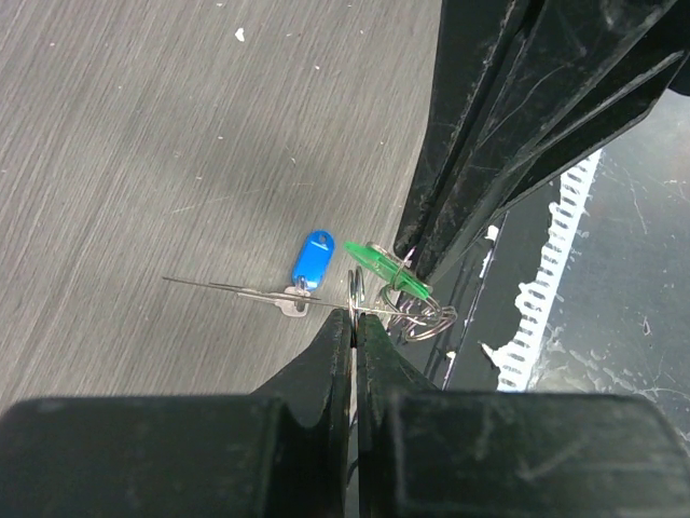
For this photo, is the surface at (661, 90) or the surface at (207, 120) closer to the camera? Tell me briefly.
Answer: The closer one is the surface at (661, 90).
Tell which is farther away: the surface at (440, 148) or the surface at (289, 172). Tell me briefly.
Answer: The surface at (289, 172) is further.
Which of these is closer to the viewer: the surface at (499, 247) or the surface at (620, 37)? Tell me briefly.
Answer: The nearer one is the surface at (620, 37).
